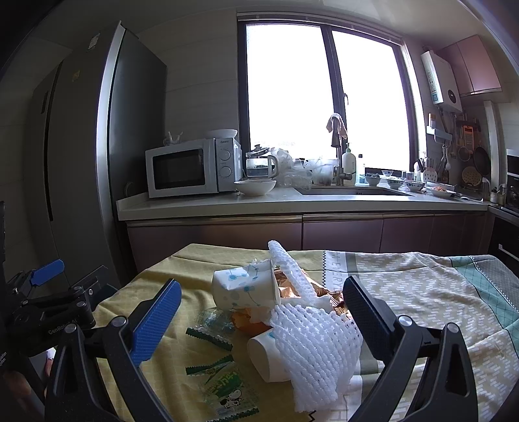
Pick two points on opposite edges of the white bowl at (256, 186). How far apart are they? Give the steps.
True size ≈ 15.7 cm
Edges: (236, 187), (273, 187)
Size in the image = 273 - 236 = 37 px
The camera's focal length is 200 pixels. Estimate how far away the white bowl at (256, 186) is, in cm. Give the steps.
Depth = focal length * true size / size in the image = 200 * 15.7 / 37 = 84.9 cm
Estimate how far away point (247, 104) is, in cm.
117.3
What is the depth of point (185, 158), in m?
0.826
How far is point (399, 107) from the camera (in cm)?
113.7
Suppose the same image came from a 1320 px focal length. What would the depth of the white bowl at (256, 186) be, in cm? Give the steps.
Depth = focal length * true size / size in the image = 1320 * 15.7 / 37 = 560.1 cm
